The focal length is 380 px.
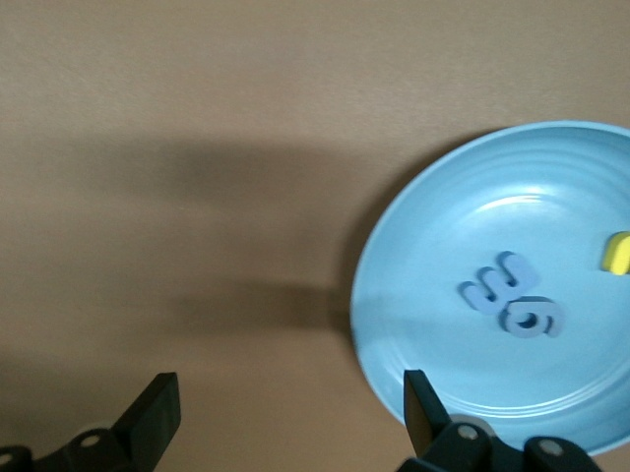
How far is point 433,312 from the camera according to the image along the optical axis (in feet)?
0.744

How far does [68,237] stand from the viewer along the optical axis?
23.4 cm

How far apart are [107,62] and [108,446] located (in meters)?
0.196

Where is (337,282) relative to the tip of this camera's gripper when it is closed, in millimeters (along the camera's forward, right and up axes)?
(66, 23, 33)

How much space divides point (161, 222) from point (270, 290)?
7.7 centimetres

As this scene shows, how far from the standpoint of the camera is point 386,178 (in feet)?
0.702

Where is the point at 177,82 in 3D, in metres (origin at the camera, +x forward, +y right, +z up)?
(0.208, -0.077, 0.086)

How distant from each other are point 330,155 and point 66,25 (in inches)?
6.27

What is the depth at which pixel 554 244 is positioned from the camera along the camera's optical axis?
21.4cm

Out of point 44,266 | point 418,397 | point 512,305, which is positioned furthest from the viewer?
point 44,266

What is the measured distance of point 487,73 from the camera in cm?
19.8

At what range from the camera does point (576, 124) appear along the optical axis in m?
0.176

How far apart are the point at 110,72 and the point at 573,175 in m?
0.258

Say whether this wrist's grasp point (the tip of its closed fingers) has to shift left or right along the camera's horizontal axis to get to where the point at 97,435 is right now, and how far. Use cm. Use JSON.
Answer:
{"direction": "left", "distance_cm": 5.0}

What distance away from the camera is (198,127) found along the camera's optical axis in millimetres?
213

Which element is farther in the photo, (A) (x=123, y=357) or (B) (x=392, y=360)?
(A) (x=123, y=357)

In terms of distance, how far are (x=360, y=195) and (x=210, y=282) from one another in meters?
0.106

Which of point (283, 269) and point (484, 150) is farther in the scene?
point (283, 269)

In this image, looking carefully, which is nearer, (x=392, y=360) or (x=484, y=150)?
(x=484, y=150)

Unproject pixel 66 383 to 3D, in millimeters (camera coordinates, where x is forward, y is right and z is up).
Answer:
(259, -172, -101)

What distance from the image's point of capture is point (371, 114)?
0.206m

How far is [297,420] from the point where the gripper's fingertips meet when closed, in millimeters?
111

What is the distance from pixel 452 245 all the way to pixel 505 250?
3.1 cm

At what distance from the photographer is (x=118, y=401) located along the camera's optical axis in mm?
260

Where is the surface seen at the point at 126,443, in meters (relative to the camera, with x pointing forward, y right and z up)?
(0.110, -0.056, -0.061)

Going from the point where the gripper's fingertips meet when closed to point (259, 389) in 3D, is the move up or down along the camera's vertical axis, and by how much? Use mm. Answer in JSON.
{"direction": "down", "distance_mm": 41}

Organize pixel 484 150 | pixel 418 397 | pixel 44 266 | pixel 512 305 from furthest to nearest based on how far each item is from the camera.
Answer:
pixel 44 266
pixel 512 305
pixel 484 150
pixel 418 397
